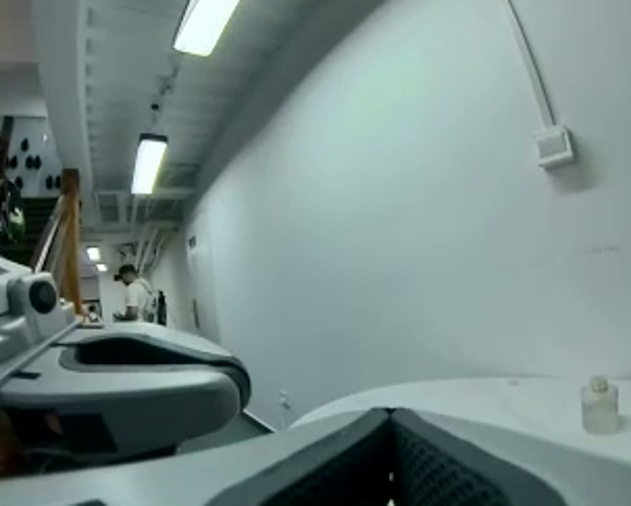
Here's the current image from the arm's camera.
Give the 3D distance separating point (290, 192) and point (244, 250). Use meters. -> 0.84 m
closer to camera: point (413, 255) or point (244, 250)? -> point (413, 255)
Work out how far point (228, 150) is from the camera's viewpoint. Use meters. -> 2.75 m
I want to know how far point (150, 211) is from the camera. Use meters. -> 4.44 m
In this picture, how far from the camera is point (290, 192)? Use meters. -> 1.78 m
